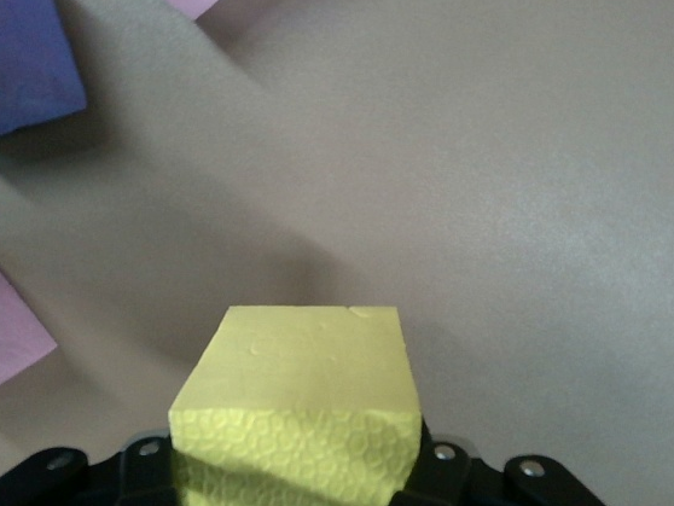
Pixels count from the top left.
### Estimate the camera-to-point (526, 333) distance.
21.3 cm

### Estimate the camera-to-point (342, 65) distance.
19.1 cm

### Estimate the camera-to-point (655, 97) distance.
18.9 cm

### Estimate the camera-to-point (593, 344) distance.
21.3 cm

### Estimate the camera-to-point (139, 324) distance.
21.9 cm

